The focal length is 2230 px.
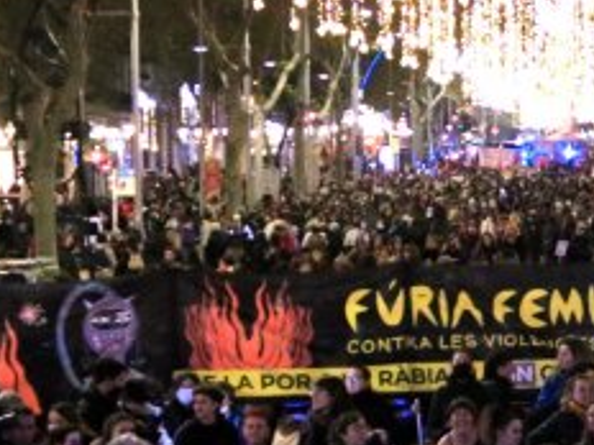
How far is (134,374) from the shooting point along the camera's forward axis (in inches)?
590

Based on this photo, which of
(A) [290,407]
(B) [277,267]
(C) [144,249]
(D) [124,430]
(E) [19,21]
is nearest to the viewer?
(D) [124,430]

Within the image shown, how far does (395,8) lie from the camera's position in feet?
254

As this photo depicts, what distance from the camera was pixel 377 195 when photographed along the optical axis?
53022 millimetres

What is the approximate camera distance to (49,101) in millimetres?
39415

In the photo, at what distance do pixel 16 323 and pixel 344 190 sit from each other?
40.1 m

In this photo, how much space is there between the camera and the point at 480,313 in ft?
54.6

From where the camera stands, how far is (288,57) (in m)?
68.8

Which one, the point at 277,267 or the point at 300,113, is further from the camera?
the point at 300,113

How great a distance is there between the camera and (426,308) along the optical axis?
16.7 m

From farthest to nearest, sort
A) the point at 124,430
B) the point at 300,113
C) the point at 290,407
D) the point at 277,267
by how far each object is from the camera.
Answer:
the point at 300,113 > the point at 277,267 > the point at 290,407 > the point at 124,430

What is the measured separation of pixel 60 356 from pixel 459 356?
3.44 meters

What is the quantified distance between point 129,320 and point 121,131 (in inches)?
2414

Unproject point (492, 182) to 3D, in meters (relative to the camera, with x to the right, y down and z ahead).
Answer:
(5.42, -1.10, 61.76)

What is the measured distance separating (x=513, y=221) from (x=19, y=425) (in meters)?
19.8

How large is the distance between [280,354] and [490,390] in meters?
2.85

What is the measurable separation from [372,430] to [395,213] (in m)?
28.6

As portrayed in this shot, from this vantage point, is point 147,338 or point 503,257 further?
point 503,257

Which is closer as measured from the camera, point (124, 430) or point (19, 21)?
point (124, 430)

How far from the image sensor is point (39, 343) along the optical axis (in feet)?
54.1

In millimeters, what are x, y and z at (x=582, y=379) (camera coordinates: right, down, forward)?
(1662, 920, 12954)

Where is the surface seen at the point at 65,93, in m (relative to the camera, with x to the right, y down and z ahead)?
(-3.89, -2.18, 38.06)

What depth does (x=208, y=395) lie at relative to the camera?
12508 millimetres
